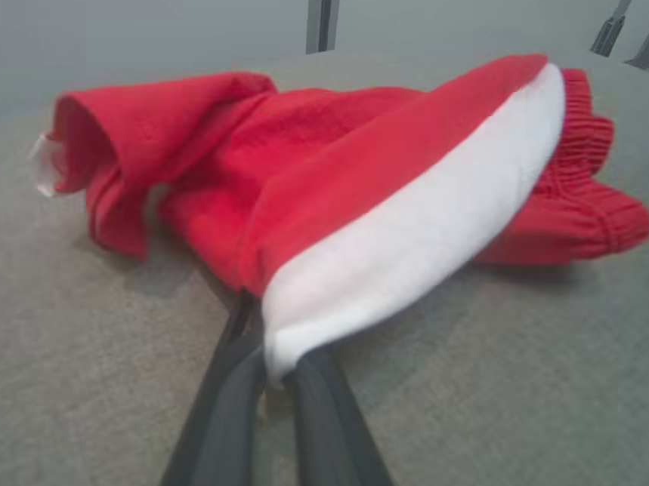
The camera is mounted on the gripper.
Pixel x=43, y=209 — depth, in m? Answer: 0.185 metres or so.
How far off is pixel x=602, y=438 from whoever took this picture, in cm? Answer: Pixel x=602, y=438 sits about 15.0 centimetres away.
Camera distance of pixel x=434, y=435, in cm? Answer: Maybe 13.7 centimetres.
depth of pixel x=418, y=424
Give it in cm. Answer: It's roughly 13.8 centimetres from the lens.
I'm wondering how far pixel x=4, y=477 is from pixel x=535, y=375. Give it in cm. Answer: roughly 19.4 centimetres
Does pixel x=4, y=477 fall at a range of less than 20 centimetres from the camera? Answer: yes
